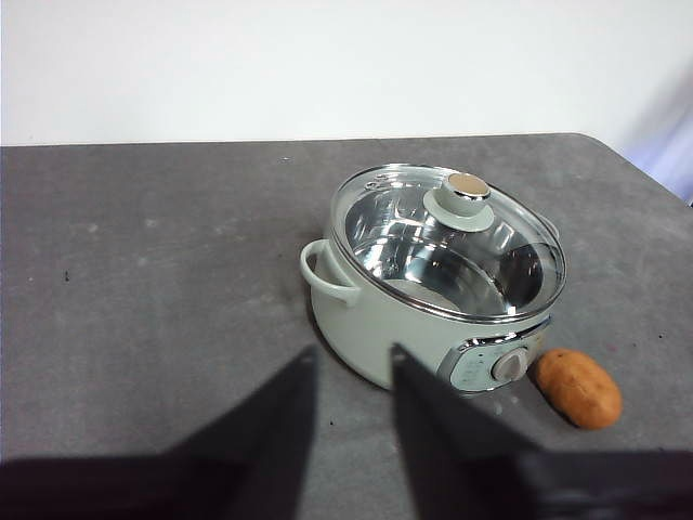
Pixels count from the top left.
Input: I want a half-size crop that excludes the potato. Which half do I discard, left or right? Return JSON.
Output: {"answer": "right"}
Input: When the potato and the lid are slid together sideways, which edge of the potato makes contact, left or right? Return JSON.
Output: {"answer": "left"}
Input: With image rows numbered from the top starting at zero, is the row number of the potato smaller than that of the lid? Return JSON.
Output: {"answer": "no"}
